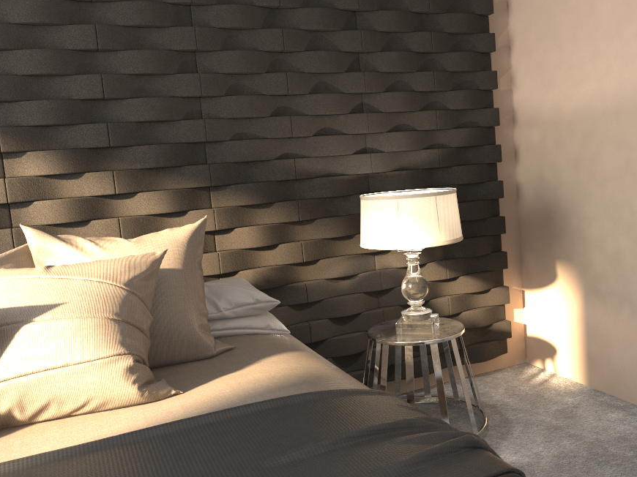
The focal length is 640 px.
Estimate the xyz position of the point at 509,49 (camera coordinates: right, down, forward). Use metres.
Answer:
(1.08, -1.07, 3.55)

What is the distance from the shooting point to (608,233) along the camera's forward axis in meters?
3.01

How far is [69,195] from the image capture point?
2757 mm

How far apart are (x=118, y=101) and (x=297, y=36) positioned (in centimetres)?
86

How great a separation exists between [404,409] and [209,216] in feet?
5.06

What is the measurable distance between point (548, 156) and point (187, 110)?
6.11 feet

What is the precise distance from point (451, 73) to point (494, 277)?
115 cm

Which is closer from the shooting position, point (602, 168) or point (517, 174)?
point (602, 168)

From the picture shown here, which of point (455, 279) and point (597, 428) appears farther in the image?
point (455, 279)

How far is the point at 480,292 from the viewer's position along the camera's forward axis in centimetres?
353

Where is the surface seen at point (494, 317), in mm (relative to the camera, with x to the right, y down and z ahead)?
(990, 447, 3559)

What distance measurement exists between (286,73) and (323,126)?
306mm

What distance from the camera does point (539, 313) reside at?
3.57 m

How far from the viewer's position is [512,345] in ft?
12.2

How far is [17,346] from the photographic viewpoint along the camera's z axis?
1.77m

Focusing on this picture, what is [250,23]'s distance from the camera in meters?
2.94

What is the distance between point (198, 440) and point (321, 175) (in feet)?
5.99

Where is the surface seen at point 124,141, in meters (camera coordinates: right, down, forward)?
(-0.81, -0.41, 2.79)

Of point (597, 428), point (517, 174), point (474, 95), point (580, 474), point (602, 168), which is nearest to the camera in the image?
point (580, 474)

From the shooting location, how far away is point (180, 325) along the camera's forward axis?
2.19 metres

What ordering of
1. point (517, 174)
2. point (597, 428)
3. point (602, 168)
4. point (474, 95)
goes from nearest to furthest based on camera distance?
point (597, 428) → point (602, 168) → point (474, 95) → point (517, 174)

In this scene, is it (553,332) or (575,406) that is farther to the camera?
(553,332)

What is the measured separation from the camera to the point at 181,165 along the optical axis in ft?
9.47
